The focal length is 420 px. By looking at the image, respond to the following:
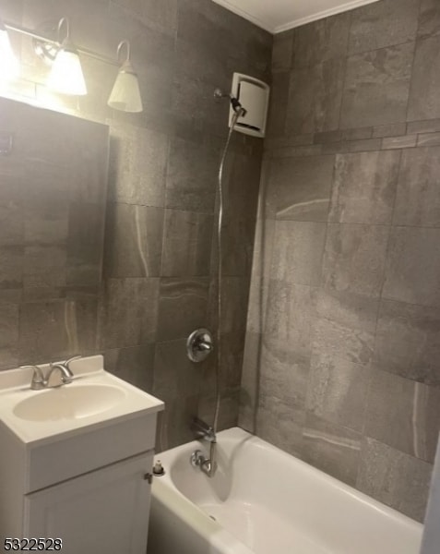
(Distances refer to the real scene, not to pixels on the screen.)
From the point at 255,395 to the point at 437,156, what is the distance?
1.51 meters

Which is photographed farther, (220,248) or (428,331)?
(220,248)

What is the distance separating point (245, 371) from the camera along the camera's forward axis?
2439 mm

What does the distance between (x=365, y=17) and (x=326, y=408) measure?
71.9 inches

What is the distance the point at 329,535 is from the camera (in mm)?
1973

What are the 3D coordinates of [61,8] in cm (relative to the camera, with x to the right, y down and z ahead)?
(-57, -96, 151)

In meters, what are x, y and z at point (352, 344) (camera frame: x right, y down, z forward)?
(0.62, 0.32, 1.97)

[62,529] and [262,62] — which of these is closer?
[62,529]

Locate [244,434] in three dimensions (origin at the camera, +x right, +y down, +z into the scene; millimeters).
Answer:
(142, 894, 2406)

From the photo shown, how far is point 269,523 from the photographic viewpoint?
2.13 meters

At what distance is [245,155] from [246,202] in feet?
0.80

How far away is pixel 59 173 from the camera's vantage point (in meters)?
1.56

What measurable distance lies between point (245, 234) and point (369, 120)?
2.70 feet

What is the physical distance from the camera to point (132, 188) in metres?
1.79

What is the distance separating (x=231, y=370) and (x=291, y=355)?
1.21ft

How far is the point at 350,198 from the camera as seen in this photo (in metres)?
1.97

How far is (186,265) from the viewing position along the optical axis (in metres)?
2.04

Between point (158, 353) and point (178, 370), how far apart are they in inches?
6.7

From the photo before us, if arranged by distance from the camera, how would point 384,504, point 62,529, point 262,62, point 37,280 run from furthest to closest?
point 262,62 > point 384,504 > point 37,280 > point 62,529

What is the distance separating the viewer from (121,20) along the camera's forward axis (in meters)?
1.67

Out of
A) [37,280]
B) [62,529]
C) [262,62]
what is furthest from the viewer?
[262,62]

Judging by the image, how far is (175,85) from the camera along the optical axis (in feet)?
6.17

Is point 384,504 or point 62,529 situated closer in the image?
point 62,529
